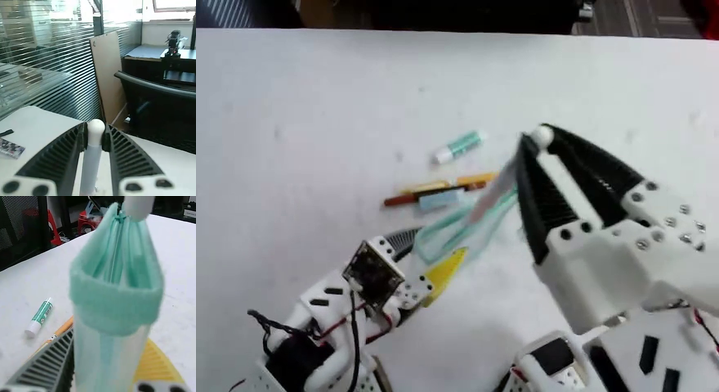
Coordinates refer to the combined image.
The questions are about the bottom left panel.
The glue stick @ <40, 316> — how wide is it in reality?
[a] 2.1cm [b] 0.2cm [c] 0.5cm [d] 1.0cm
a

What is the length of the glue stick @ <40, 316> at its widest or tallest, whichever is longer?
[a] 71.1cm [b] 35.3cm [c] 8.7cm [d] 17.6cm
c

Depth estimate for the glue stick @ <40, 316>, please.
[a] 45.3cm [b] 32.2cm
b

